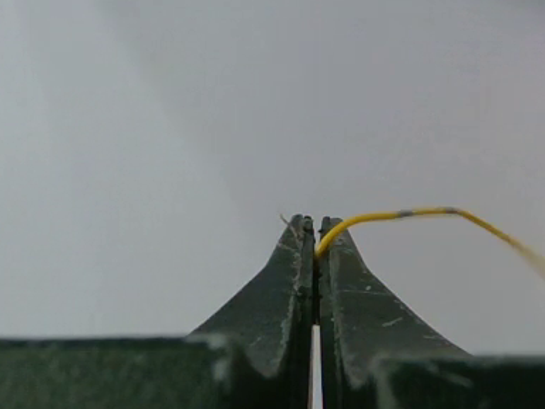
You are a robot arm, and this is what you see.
Is the gap between the camera and pixel (278, 327) smaller than 7 inches? Write 1 for yes and 0 for no.
1
Figure out the depth difference between pixel (98, 265) and the closer pixel (283, 337)
Reply in plain English.
Relative to pixel (283, 337), pixel (98, 265) is further back by 24.0 inches.
What's the distance from my viewpoint to pixel (314, 108)? Reply in plain English.
Measured from the camera, pixel (314, 108) is 30.3 inches away.
What's the distance to pixel (336, 98) from the camera position? Reply in plain English.
The estimated depth of pixel (336, 98) from the camera is 30.6 inches.
Could you work out the distance between pixel (98, 265) and pixel (283, 337)? Reply in plain English.
Straight-line distance, pixel (98, 265) to pixel (283, 337): 25.2 inches.
